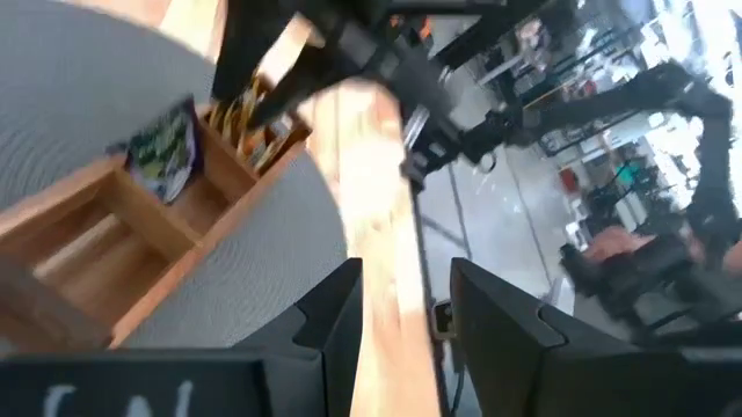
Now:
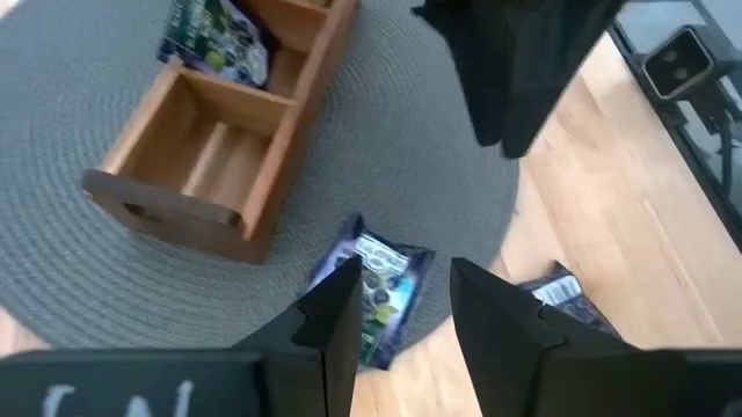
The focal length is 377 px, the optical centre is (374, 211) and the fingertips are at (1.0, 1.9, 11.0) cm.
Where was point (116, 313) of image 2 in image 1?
out of view
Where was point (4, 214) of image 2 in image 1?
out of view
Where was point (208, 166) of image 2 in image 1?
[76, 254]
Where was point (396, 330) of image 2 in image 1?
out of view
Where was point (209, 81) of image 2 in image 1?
[131, 186]
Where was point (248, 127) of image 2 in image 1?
[136, 231]
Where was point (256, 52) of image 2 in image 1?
[183, 174]
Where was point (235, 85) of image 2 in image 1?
[150, 194]
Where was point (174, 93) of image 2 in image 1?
[95, 184]
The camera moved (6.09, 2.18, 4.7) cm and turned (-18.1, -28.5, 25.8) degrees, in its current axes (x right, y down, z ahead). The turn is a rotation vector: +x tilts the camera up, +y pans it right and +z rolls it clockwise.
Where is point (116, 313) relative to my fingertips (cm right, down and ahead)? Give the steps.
Match in image 1: out of view, so can't triangulate
Depth ≈ 19.8 cm
Right of the camera ≈ -13.7 cm
Down from the camera ≈ 5.4 cm
From the fingertips = (right, down, depth) - fingertips = (-13.7, 5.4, 19.8) - (1.0, 1.9, 11.0) = (-14.7, 3.5, 8.8) cm
Is that point where the fingertips would close? no
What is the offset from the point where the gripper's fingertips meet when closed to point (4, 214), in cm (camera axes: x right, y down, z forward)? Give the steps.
Match in image 1: out of view, so can't triangulate
Depth ≈ 20.7 cm
Right of the camera ≈ -20.6 cm
Down from the camera ≈ 0.2 cm
From the fingertips = (right, down, depth) - fingertips = (-20.6, 0.2, 20.7) - (1.0, 1.9, 11.0) = (-21.6, -1.7, 9.7) cm
Is that point where the fingertips would close? no
